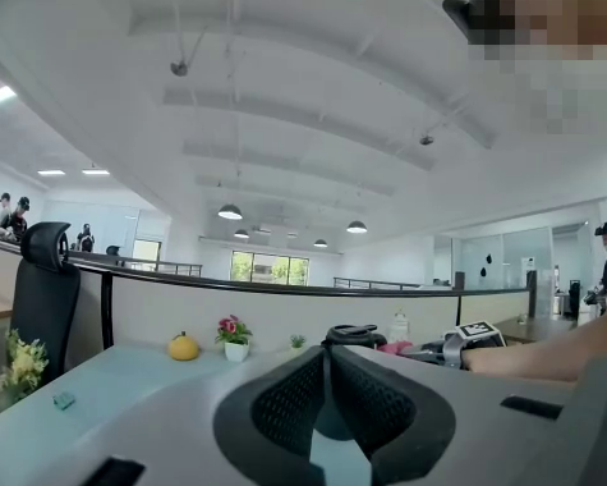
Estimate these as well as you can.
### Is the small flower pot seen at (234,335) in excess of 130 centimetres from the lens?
No.

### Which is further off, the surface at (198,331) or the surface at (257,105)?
The surface at (257,105).

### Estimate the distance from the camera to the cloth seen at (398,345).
33.6 centimetres.

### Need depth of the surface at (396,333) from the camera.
68.3 centimetres.

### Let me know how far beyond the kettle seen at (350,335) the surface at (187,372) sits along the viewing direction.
13.1 centimetres.

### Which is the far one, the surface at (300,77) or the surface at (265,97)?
The surface at (265,97).

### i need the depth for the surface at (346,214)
642.2 centimetres.

